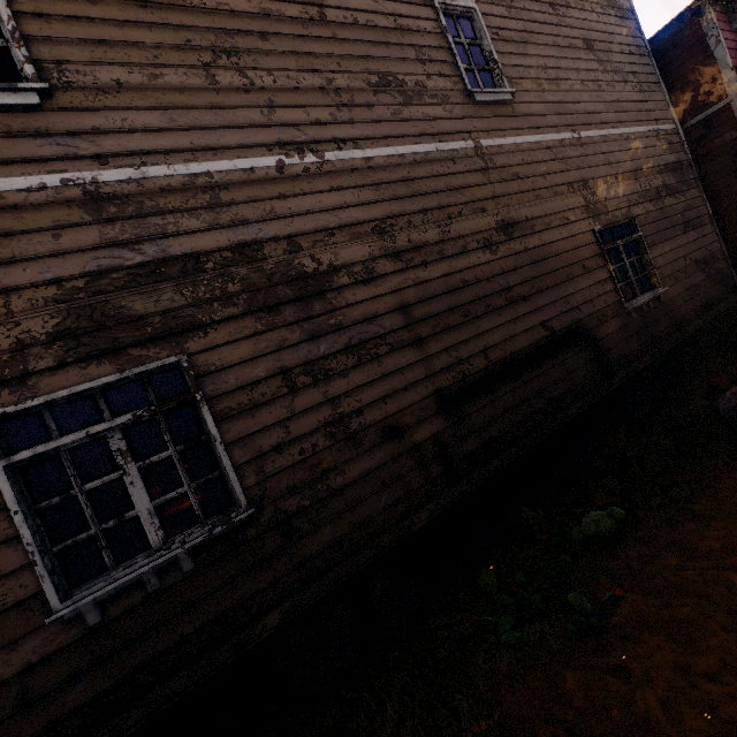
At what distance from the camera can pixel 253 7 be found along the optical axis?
406cm

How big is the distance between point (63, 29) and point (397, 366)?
14.1 ft

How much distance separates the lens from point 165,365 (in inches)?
124

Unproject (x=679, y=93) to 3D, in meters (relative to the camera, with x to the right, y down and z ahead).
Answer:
(7.23, -6.38, 8.55)

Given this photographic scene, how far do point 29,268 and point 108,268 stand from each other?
0.51 metres

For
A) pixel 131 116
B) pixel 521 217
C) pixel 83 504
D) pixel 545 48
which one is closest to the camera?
pixel 83 504

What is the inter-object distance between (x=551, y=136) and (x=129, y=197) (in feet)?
20.9

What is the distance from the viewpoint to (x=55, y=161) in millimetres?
3037

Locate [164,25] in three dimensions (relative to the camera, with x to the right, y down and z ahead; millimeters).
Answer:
(-1999, -3350, 3604)

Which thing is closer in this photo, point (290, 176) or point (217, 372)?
point (217, 372)

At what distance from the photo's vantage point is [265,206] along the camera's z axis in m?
3.77

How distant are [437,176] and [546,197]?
85.2 inches

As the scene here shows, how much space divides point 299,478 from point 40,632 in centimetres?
204

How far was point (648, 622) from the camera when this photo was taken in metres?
2.88

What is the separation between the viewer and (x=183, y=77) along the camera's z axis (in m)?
3.60

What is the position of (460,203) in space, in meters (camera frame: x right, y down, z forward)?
(1.24, -2.23, 4.98)

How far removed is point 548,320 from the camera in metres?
5.42

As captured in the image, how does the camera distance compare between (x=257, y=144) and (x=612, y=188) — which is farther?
(x=612, y=188)

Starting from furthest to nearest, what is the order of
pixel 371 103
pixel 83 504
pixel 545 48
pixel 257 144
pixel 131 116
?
pixel 545 48
pixel 371 103
pixel 257 144
pixel 131 116
pixel 83 504

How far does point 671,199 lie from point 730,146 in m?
2.25

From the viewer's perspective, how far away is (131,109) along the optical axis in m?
3.36

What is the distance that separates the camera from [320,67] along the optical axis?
170 inches

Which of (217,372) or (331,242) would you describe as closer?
(217,372)
